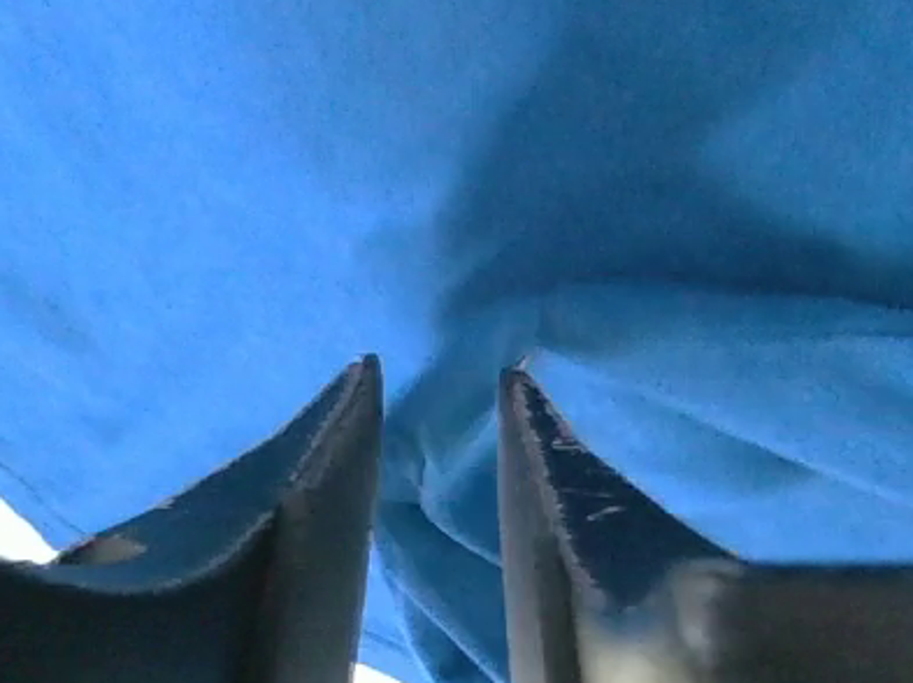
Question: State the lateral offset of the blue cloth near 665,63 with respect to the gripper tips. (Unit: centimeters) Answer in a sentence.
Answer: My estimate is 3.6 centimetres right.

Question: Give the along-axis distance from the fingertip plane to the blue cloth near 665,63. (Unit: centimeters) Tell me briefly.
Answer: Roughly 3.8 centimetres.

